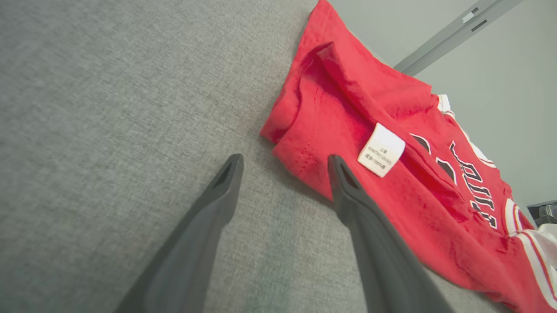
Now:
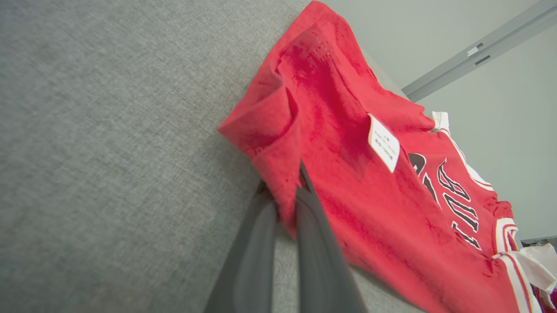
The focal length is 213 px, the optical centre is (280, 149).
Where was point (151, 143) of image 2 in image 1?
[102, 178]
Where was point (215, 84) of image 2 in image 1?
[173, 99]
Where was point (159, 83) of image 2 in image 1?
[107, 109]
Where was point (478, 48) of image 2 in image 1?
[473, 14]
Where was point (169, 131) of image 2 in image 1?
[121, 161]
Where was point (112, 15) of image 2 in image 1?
[49, 40]
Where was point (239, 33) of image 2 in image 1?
[198, 35]
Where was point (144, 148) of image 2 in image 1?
[95, 185]
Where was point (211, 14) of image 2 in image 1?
[165, 18]
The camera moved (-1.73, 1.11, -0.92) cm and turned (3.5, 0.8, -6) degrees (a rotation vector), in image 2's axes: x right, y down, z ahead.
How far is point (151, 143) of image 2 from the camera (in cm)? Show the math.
Same point in image 1: (102, 178)
Lens distortion: too large to triangulate
Depth by eye ~ 8.7 cm
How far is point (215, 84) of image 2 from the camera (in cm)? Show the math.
Same point in image 1: (173, 99)
Lens distortion: small
Without the rotation = (173, 99) rotated by (-3.5, -0.8, 6) degrees = (176, 101)
Disparity in x = 176 - 215 = -39 px
Pixels from centre = 176 - 280 = -104 px
Depth = (focal length * move right - pixels from centre * move ahead) / disparity = (213 * (-1.73) - (-104) * (-0.92)) / (-39) = (-368.49 - 95.68) / (-39) = -464.17 / (-39) = 11.9 cm
